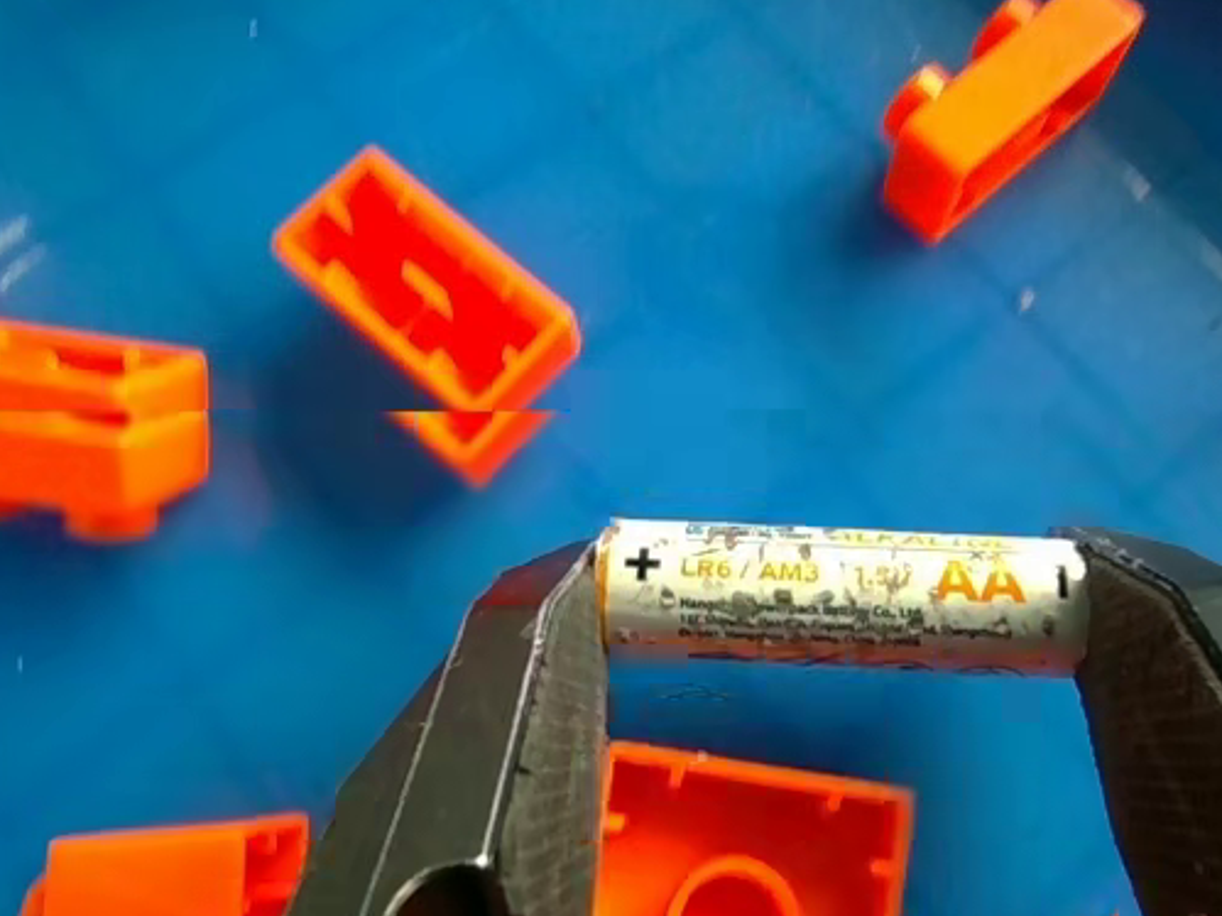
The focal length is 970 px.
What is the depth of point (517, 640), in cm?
7.8
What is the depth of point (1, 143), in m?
0.140
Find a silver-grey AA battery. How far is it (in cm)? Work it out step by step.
Pixel: (841, 601)
Opposite edges: (604, 587), (1086, 606)
Size in the image = √((1086 − 604)² + (606 − 587)²) = 482 px
Physical size ≈ 4.7 cm
Distance = focal length × physical size / size in the image = 970 × 4.7 / 482 = 9.5 cm
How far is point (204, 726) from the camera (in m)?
0.117
